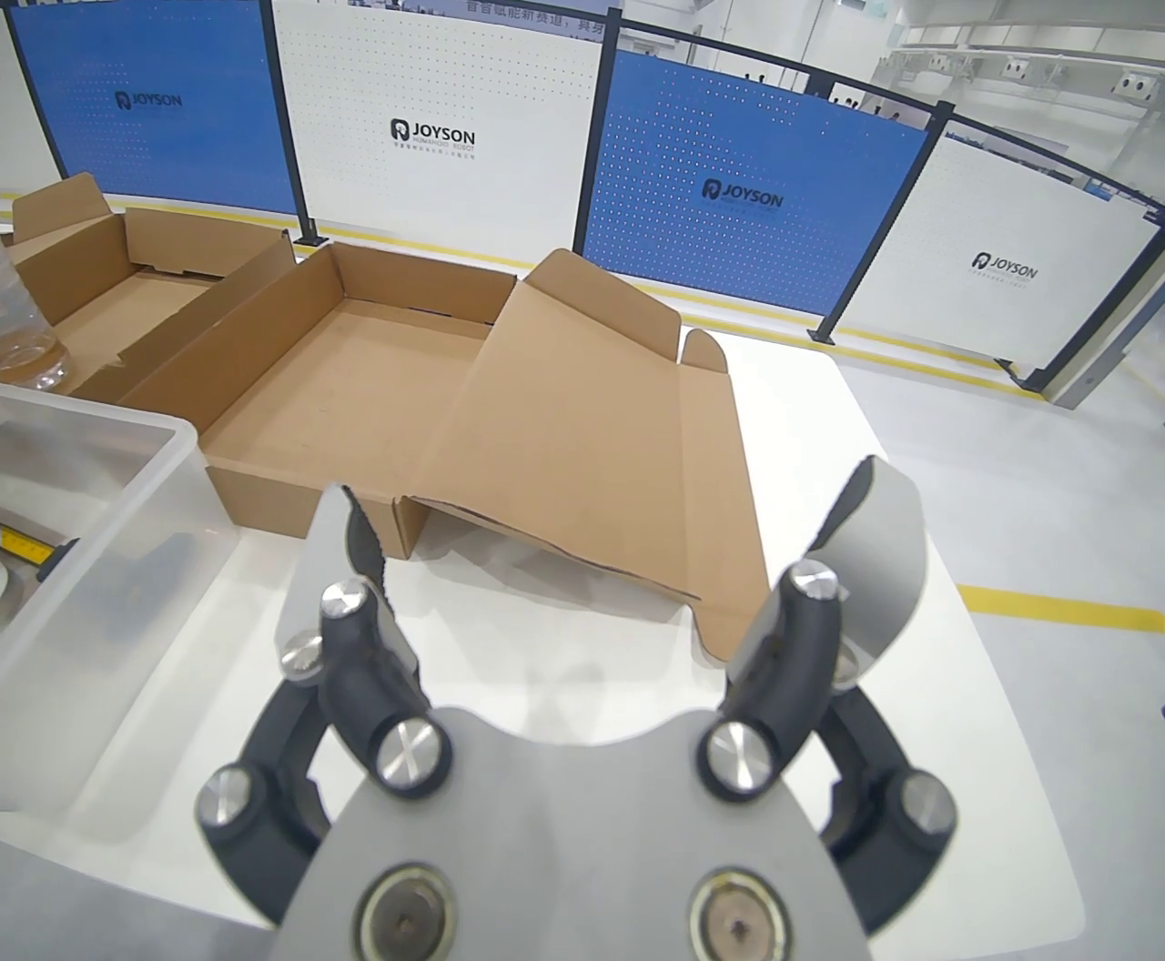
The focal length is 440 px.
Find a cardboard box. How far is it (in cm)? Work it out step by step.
Location: (540, 409)
Edges: (204, 332), (749, 484)
Apparent span = √((749 - 204)² + (484 - 332)²) = 566 px
Real span ≈ 48.1 cm
Depth = focal length × real span / apparent span = 440 × 48.1 / 566 = 37.4 cm
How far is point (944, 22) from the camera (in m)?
2.300
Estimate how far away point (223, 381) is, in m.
0.356
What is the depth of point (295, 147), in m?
2.091
